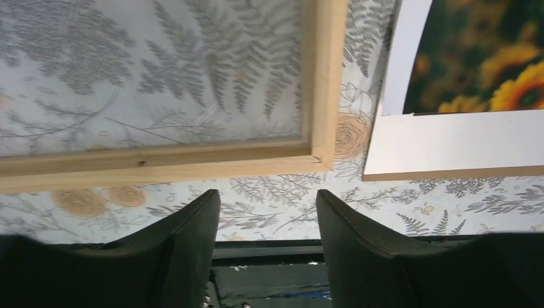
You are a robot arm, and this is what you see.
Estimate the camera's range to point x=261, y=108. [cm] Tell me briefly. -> Roughly 18.0 centimetres.
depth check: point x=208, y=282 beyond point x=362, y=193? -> yes
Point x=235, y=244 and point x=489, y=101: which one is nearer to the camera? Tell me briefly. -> Point x=489, y=101 sits closer.
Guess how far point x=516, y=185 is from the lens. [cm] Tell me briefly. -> The camera is 22.9 centimetres from point x=516, y=185.
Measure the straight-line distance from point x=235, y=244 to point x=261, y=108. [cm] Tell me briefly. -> It's about 14.4 centimetres.
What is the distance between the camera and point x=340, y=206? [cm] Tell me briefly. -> Close to 11.7 centimetres.
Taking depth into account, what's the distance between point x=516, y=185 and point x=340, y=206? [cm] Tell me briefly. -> 20.8 centimetres or so.
